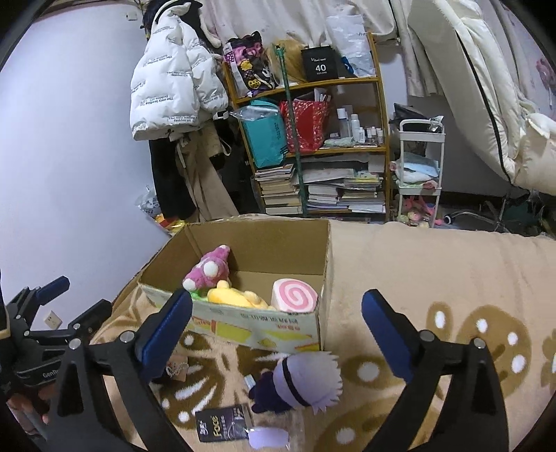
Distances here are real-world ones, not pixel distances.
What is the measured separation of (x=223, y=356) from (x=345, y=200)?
983mm

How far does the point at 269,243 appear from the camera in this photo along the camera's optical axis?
12.87 inches

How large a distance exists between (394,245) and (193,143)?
99.5cm

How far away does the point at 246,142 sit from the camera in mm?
1001

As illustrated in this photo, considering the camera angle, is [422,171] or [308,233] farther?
[422,171]

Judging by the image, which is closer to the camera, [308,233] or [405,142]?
[308,233]

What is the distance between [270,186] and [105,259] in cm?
101.8

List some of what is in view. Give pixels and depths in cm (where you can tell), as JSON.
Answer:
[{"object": "pink swirl roll plush", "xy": [295, 296], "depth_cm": 24.7}, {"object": "blanket", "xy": [434, 278], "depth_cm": 27.4}, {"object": "open cardboard box", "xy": [264, 327], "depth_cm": 20.4}, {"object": "purple plush", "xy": [306, 379], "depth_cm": 17.5}, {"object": "yellow plush", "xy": [233, 297], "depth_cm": 23.9}, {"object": "black packet", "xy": [224, 422]}]

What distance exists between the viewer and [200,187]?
109.6 cm

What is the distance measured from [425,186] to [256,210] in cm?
91.3

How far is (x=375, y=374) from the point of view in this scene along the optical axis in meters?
0.194

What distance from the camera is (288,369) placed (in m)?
0.190

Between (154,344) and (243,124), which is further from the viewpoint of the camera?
(243,124)

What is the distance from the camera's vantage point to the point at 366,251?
371mm

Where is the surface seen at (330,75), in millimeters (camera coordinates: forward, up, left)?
(729, 668, -231)

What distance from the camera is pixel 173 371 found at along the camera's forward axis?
237mm

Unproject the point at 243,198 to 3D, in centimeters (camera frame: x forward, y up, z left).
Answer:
(124.1, 18.9, 19.5)

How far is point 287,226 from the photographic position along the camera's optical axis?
30.0cm
